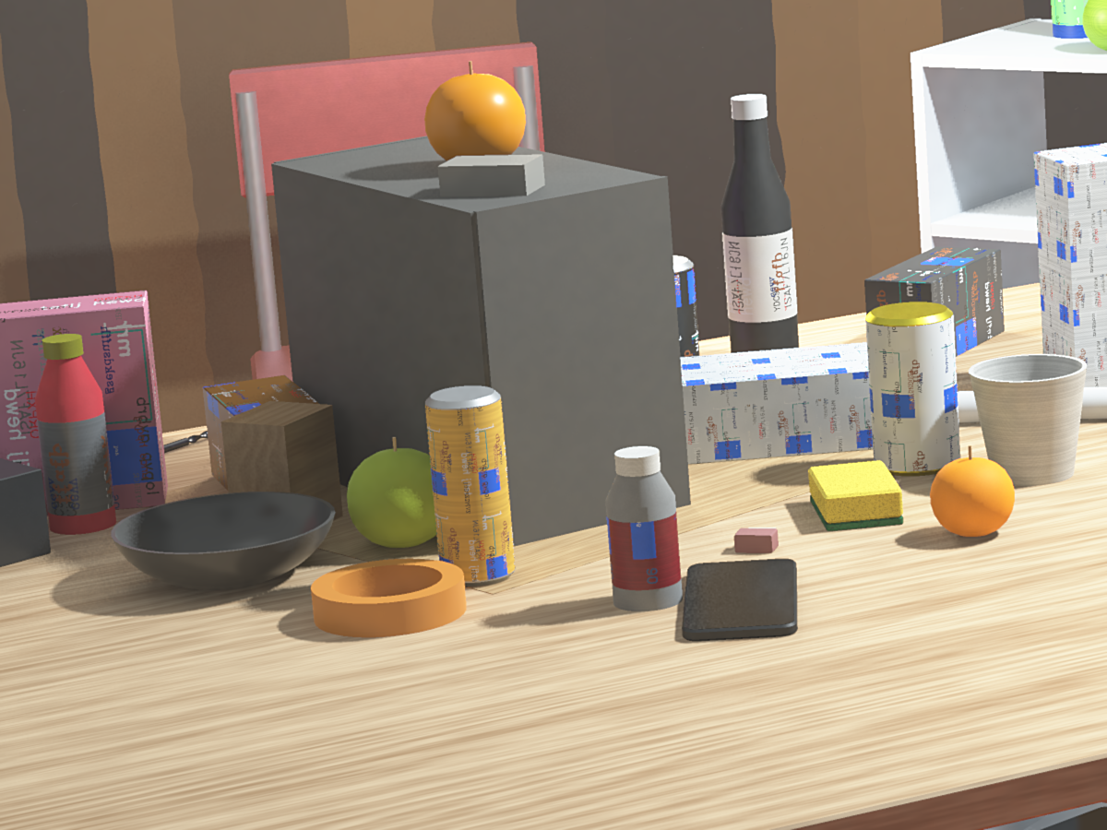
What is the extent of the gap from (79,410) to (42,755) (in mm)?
531

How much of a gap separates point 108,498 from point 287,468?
0.554ft

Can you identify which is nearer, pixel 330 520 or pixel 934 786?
pixel 934 786

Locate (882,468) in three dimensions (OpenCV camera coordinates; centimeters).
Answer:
(24.2, 3.9, 261.8)

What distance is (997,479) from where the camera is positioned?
249.8cm

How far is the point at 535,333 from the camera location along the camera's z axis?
2.57 meters

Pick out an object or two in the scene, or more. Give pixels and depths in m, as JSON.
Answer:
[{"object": "can", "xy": [912, 387], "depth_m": 2.667}, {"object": "phone", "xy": [741, 599], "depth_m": 2.389}]

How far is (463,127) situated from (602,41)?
2.88 m

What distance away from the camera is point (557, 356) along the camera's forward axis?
8.460 feet

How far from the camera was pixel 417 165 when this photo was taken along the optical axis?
2.74 metres

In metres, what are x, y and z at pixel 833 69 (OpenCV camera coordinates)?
(0.438, -0.540, 5.564)

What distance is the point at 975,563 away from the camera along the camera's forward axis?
96.77 inches

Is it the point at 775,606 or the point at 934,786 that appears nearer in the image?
the point at 934,786

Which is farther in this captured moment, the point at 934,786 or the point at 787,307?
the point at 787,307

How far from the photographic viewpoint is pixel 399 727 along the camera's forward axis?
87.10 inches

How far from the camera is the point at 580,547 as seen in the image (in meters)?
2.57

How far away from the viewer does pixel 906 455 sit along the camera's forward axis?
2.68m

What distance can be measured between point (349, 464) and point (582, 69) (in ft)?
9.23
